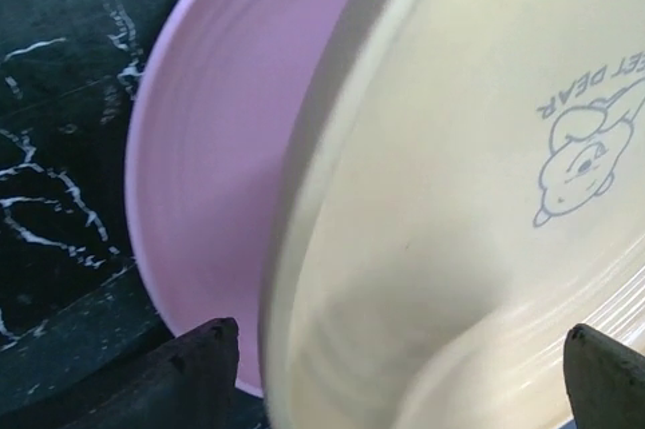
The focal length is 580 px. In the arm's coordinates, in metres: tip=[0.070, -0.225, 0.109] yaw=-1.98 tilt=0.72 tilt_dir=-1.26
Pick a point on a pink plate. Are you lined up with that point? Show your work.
Pink plate: pixel (238, 51)
Going straight down, the gripper lands at: (397, 333)
Offset right in the image ~ -0.005 m
Offset up in the image ~ 0.063 m
Image right, in the arm's axes = (cos(yaw), sin(yaw)) = (cos(-1.98), sin(-1.98)) = (-0.398, -0.917)
Image up, in the arm's axes = (-sin(yaw), cos(yaw)) = (0.917, -0.398)
Move = offset right * image right + offset up * image up = -0.005 * (-0.398, -0.917) + 0.063 * (0.917, -0.398) = (0.060, -0.020) m
Target = tip + move = (0.070, -0.225) + (0.060, -0.020) = (0.130, -0.245) m
Length of the move = sqrt(0.060**2 + (-0.020)**2) = 0.063 m
Lined up (within 0.02 m)? 0.063 >= 0.02, so no
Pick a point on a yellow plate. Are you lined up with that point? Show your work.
Yellow plate: pixel (589, 99)
Going straight down, the gripper lands at: (397, 333)
Offset right in the image ~ 0.035 m
Offset up in the image ~ 0.059 m
Image right, in the arm's axes = (cos(yaw), sin(yaw)) = (cos(-1.98), sin(-1.98)) = (-0.398, -0.917)
Image up, in the arm's axes = (-sin(yaw), cos(yaw)) = (0.917, -0.398)
Move = offset right * image right + offset up * image up = 0.035 * (-0.398, -0.917) + 0.059 * (0.917, -0.398) = (0.040, -0.056) m
Target = tip + move = (0.070, -0.225) + (0.040, -0.056) = (0.110, -0.281) m
Length of the move = sqrt(0.040**2 + (-0.056)**2) = 0.069 m
Lined up (within 0.02 m)? 0.069 >= 0.02, so no
